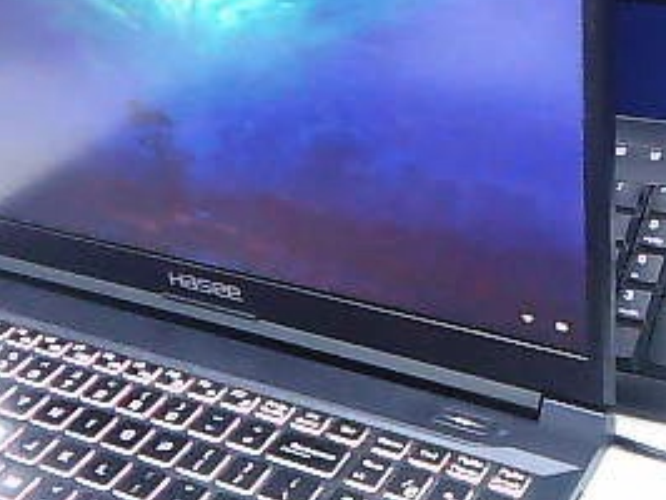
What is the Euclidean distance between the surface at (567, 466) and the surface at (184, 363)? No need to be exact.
17 cm
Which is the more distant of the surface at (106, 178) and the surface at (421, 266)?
the surface at (106, 178)
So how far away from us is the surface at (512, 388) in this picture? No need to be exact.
42 cm
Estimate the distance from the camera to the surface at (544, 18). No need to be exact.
34 cm
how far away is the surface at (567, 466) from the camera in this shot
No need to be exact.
40 cm
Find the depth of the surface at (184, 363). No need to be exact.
48 cm
